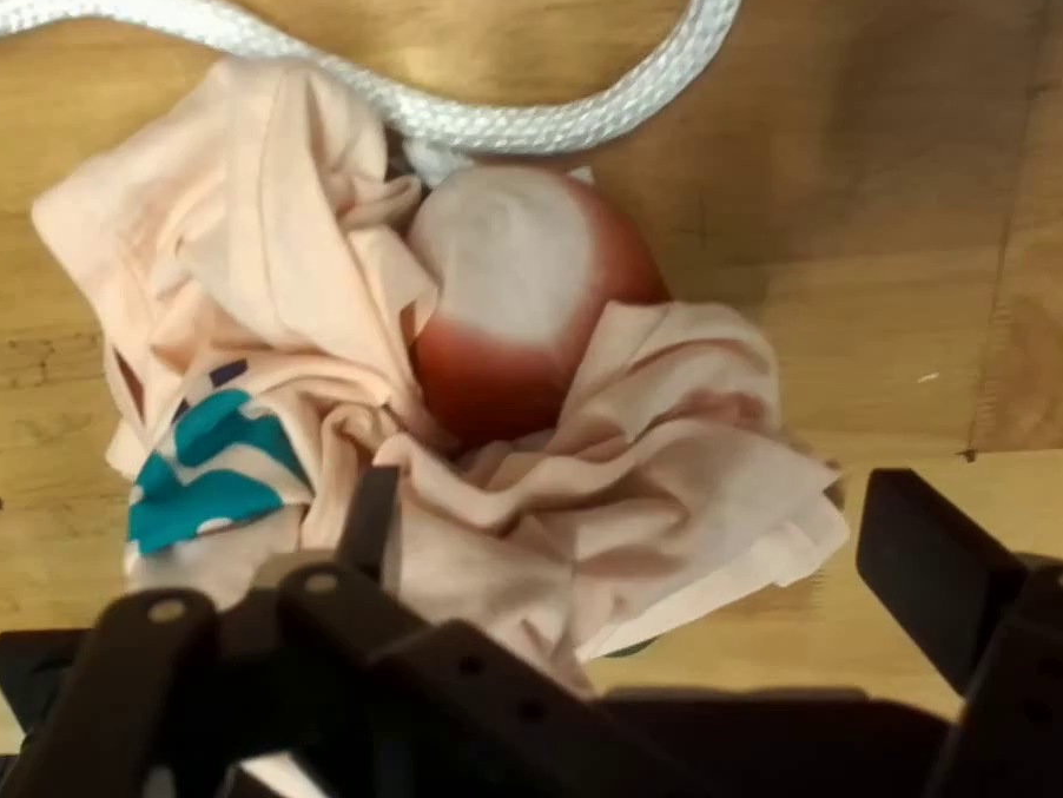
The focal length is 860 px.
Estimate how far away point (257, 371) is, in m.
0.22
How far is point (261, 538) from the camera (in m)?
0.20
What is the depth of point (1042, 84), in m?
0.24
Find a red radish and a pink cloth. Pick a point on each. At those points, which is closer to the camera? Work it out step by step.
Red radish: pixel (528, 245), depth ≈ 21.8 cm
Pink cloth: pixel (601, 525), depth ≈ 18.9 cm
Compare the depths: 18.9 < 21.8
Closer to the camera: pink cloth
